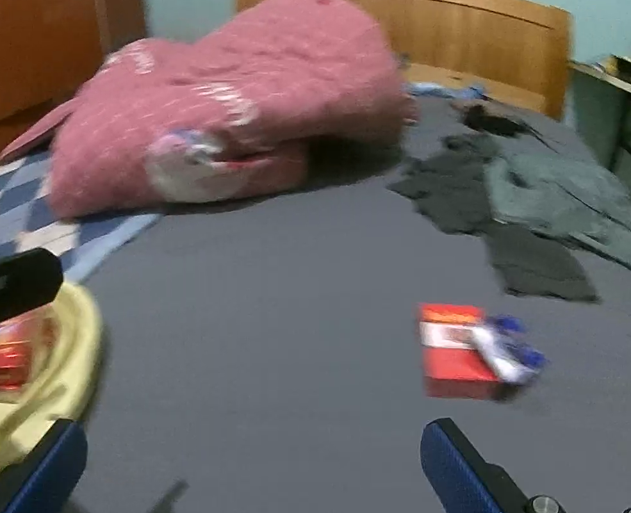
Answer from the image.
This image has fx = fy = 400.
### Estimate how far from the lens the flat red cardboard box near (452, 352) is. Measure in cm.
28.6 cm, roughly.

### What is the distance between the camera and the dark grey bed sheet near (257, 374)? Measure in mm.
About 293 mm from the camera.

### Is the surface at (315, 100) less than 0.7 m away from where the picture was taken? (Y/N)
Y

